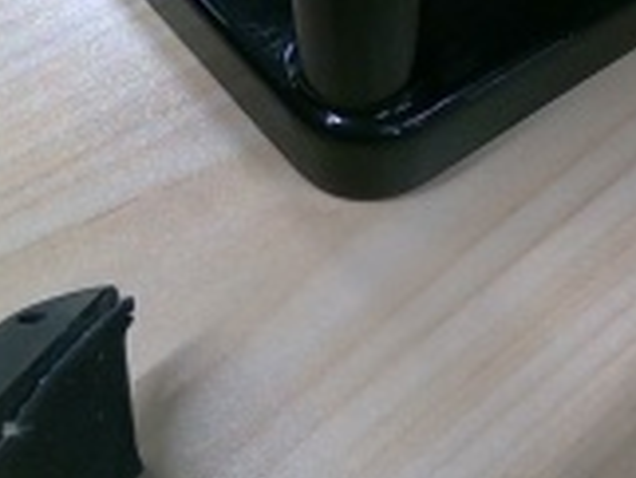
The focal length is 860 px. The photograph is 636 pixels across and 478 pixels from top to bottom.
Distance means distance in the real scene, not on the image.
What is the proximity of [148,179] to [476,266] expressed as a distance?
0.05 meters

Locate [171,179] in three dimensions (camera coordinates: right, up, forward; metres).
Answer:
(-0.020, 0.008, 0.124)

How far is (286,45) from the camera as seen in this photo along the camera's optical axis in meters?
0.12

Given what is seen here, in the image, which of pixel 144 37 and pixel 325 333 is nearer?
pixel 325 333

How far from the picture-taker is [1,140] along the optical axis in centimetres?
13.0

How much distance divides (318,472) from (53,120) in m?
0.07

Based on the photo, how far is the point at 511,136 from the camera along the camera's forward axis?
4.91 inches

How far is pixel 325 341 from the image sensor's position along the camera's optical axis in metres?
0.11

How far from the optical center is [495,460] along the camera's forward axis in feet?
0.33

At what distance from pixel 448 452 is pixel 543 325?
0.02 metres

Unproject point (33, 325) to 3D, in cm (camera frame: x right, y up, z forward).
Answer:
(-2.7, -0.8, 8.2)

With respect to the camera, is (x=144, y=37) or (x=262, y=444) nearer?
(x=262, y=444)

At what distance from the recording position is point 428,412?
0.342 feet

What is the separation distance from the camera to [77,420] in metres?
0.08

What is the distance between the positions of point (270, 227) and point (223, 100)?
2.4 centimetres

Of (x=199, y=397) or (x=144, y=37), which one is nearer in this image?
(x=199, y=397)

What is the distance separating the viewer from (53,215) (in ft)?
0.40

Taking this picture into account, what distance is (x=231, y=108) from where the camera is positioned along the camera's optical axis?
0.13 meters

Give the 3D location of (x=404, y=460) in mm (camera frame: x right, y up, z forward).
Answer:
(11, -27, 101)

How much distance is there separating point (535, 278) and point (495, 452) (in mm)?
25

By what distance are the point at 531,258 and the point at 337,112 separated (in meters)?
0.03
